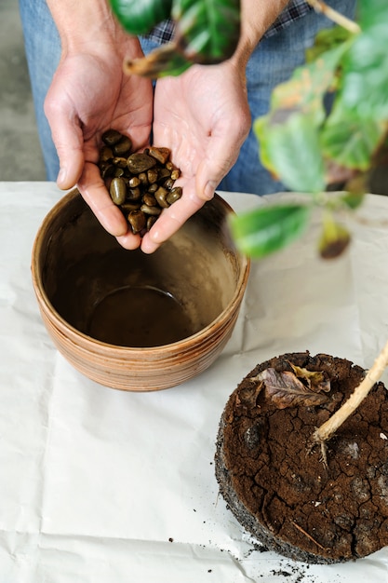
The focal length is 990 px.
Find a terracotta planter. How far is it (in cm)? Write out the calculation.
Pixel: (138, 296)
Edge pixels: (33, 281), (238, 309)
Size in pixels = √((238 − 33)² + (309 − 281)²) = 207 px
Actual size ≈ 20.5 cm
Distance from the camera = focal length × actual size ÷ size in pixels = 990 × 20.5 ÷ 207 = 98.0 cm
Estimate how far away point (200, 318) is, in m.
1.007
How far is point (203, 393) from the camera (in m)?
0.988
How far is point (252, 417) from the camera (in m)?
0.879
